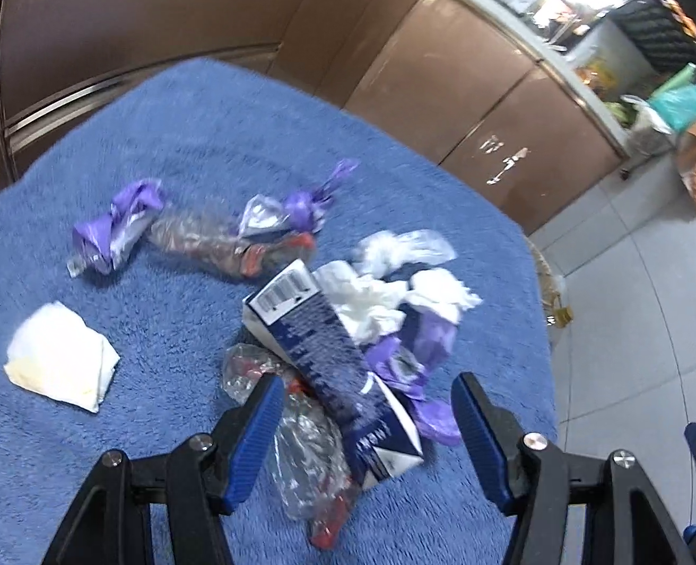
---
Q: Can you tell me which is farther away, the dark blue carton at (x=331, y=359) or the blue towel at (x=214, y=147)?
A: the blue towel
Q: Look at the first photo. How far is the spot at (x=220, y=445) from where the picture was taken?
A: about 7.3 centimeters
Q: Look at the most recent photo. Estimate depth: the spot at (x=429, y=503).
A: about 19.1 centimeters
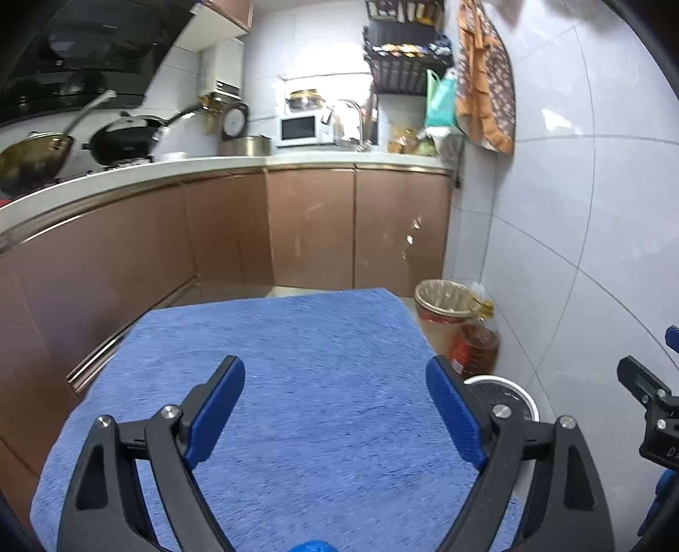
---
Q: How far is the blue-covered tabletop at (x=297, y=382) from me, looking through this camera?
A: about 34.3 centimeters
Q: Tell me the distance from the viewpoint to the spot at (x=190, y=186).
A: about 69.5 centimeters
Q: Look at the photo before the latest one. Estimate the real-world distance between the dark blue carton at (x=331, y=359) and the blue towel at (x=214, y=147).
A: about 22.5 centimeters
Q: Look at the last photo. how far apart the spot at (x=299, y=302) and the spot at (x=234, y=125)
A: about 158.2 centimeters
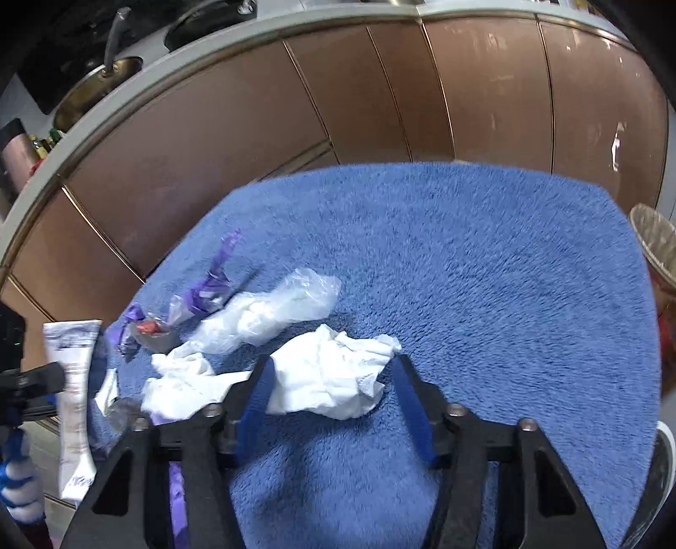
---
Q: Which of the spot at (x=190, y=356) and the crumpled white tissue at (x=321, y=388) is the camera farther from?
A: the spot at (x=190, y=356)
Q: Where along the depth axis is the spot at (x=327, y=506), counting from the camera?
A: about 9.4 centimeters
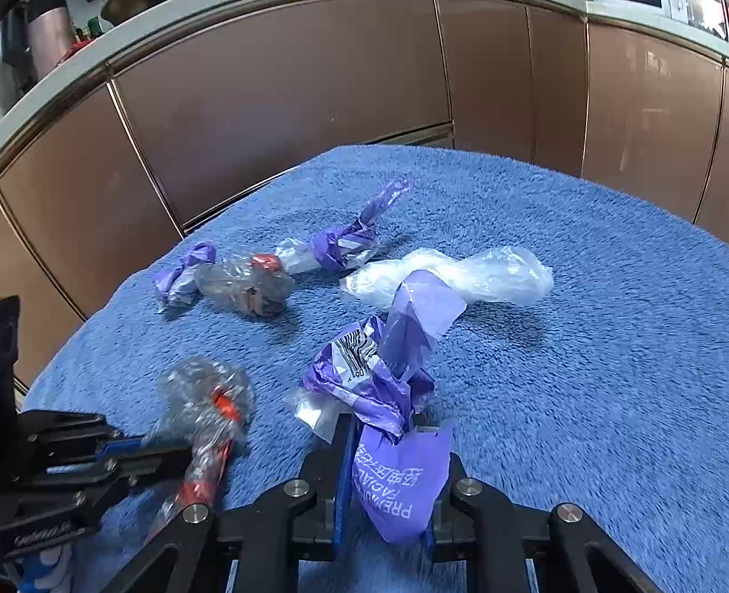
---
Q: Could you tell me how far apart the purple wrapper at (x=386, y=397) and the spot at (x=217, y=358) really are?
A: about 13.4 centimeters
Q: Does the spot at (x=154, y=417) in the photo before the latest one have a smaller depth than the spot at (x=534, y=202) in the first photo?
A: yes
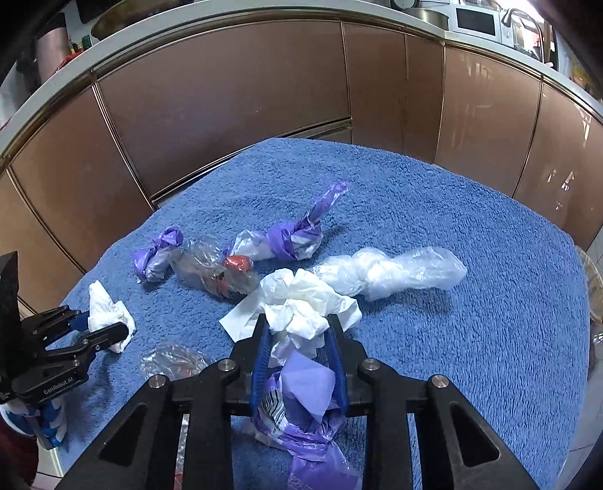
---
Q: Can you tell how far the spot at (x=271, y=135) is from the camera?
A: about 48.8 centimeters
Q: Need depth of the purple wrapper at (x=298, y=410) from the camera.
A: about 8.4 centimeters
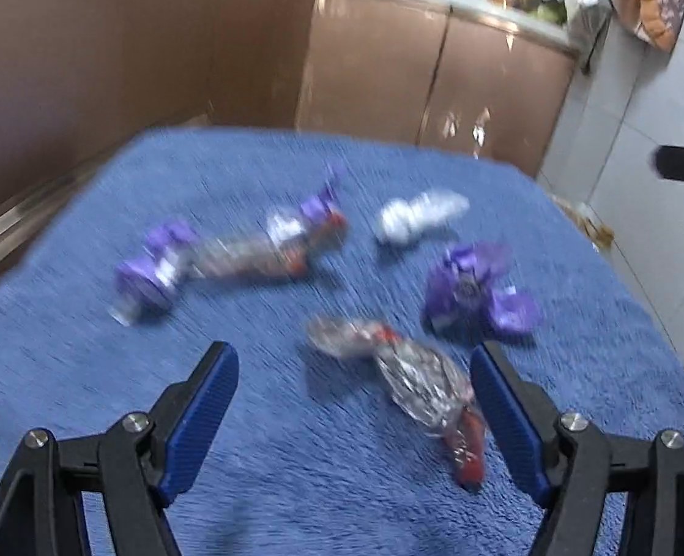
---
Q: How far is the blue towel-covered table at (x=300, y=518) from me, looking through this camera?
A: about 14.2 centimeters
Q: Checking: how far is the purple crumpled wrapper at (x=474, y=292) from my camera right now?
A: about 23.2 centimeters
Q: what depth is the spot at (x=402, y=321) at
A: about 25.0 centimeters
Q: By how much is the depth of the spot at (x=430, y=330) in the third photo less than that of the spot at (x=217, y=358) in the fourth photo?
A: 6.2 centimeters
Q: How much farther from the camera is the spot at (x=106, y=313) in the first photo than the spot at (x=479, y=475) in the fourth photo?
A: 4.6 centimeters
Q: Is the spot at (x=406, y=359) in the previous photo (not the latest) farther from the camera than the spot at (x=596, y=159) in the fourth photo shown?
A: no
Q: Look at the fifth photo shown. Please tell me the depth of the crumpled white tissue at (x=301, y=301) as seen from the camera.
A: about 12.3 centimeters
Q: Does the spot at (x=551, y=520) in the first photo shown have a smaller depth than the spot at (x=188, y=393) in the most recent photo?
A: yes
